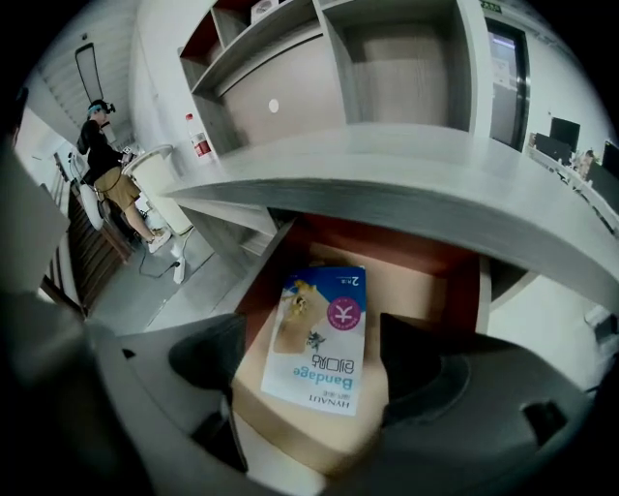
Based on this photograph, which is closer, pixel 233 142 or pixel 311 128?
pixel 311 128

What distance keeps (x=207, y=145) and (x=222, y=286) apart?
2.477 ft

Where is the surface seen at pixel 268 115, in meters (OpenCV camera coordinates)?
(-0.155, -0.496, 0.436)

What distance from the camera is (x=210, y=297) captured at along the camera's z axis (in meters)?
0.735

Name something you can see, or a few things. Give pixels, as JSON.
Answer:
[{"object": "open drawer", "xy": [387, 247]}, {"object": "white-and-blue bandage box", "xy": [319, 340]}]

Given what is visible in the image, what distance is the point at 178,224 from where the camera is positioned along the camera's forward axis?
3.411 ft

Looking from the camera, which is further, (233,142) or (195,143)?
(233,142)

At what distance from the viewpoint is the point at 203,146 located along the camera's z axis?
0.457m

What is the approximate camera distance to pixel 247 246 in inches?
30.85

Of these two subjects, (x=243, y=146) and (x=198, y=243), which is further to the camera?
(x=198, y=243)

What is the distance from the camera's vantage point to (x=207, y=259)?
74.9 cm

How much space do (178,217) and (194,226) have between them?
2.608ft

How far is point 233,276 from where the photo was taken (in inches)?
34.07

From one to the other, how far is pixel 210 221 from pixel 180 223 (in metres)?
0.798

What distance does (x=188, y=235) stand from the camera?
1.036m

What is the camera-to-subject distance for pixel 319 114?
364 millimetres

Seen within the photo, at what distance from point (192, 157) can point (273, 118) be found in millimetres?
1057

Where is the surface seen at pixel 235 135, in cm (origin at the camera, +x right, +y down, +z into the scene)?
(-36.4, -54.8, 57.4)
